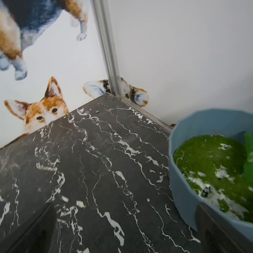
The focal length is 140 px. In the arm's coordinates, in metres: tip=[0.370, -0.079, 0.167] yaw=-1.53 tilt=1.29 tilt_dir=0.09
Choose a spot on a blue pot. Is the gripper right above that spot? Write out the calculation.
Blue pot: pixel (187, 192)
Going straight down, the gripper lands at: (146, 252)
Gap right in the image: about 0.051 m
Gap up in the image: about 0.024 m
Image right, in the arm's axes = (cos(yaw), sin(yaw)) = (cos(-1.53), sin(-1.53)) = (0.041, -0.999)
Image up, in the arm's axes = (-sin(yaw), cos(yaw)) = (0.999, 0.041)
Move = gap right * image right + gap up * image up = 0.051 * (0.041, -0.999) + 0.024 * (0.999, 0.041) = (0.026, -0.050) m
Goal = tip + move = (0.370, -0.079) + (0.026, -0.050) = (0.396, -0.129) m
Length of the move = sqrt(0.026^2 + (-0.050)^2) = 0.056 m
Lined up (within 0.02 m)? 0.056 >= 0.02, so no
